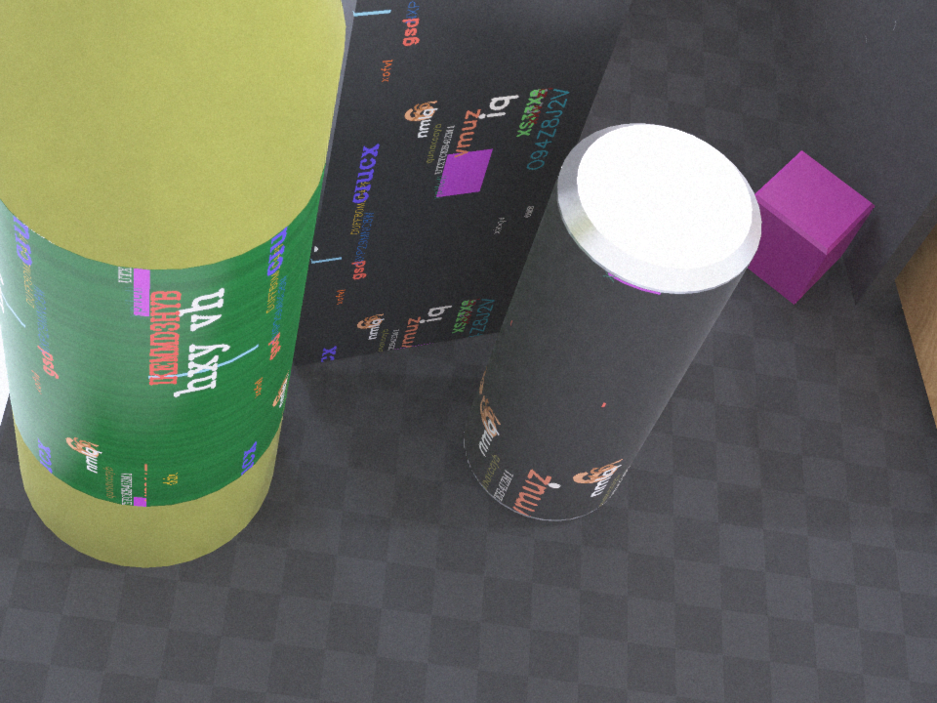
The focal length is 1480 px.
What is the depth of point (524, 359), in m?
0.405
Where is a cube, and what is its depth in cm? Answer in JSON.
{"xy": [804, 226], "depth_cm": 50.7}
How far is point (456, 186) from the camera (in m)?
0.418
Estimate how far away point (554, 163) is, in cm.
42.4
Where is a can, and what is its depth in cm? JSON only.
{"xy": [607, 315], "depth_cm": 36.8}
